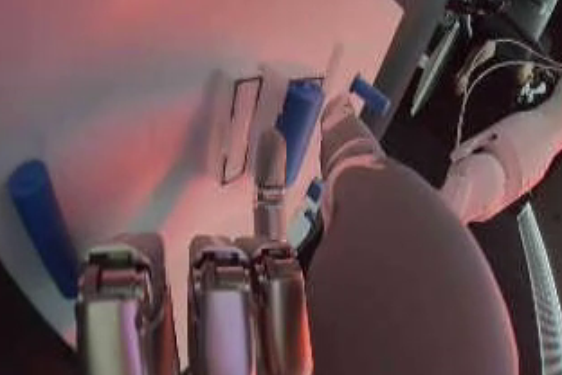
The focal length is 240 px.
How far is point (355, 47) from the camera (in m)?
0.211
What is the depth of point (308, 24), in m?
0.139
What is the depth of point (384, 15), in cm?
22.4
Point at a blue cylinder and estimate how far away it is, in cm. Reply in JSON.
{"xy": [305, 100], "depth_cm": 13.1}
